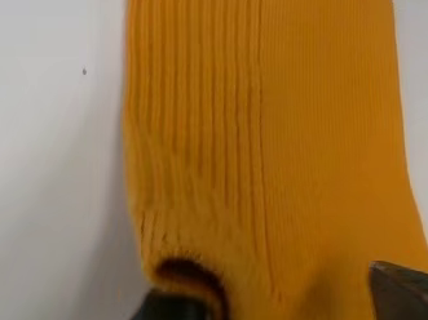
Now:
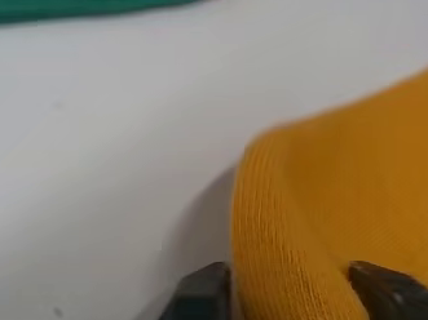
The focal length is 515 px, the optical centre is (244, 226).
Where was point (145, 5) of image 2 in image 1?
out of view
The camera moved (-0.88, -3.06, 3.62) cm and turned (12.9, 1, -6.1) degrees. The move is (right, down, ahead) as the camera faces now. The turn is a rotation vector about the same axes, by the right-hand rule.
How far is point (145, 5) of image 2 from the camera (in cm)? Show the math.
In image 1: out of view, so can't triangulate
Depth ~ 14.1 cm
